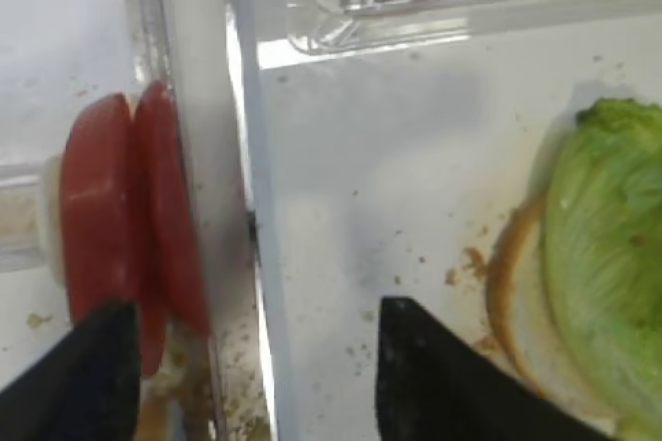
I need to move sideways to line up with the silver tray near (240,210), and the move is 5 mm to the left.
The silver tray near (240,210) lies ahead of the gripper tips, along the gripper axis, by 125 mm.
